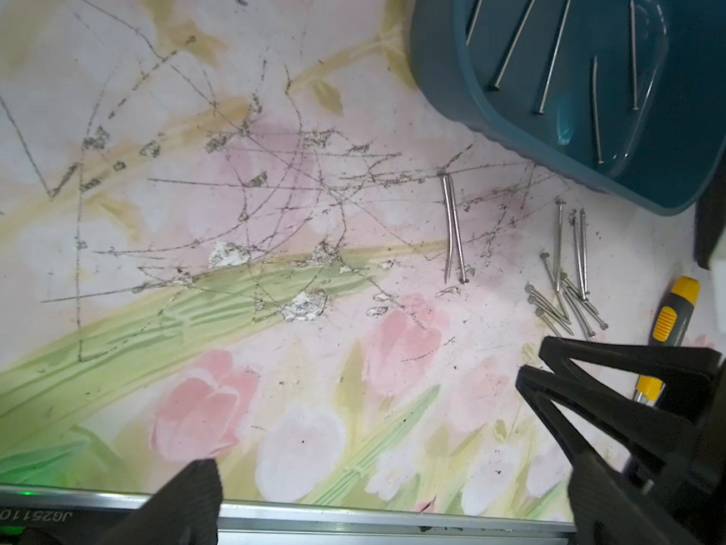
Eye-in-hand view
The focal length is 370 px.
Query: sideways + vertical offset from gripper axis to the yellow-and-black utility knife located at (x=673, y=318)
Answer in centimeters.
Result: right 29.3 / down 13.4
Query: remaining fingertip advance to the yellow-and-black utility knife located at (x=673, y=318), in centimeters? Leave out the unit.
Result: 26.5
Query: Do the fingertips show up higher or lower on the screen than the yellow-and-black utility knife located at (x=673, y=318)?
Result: lower
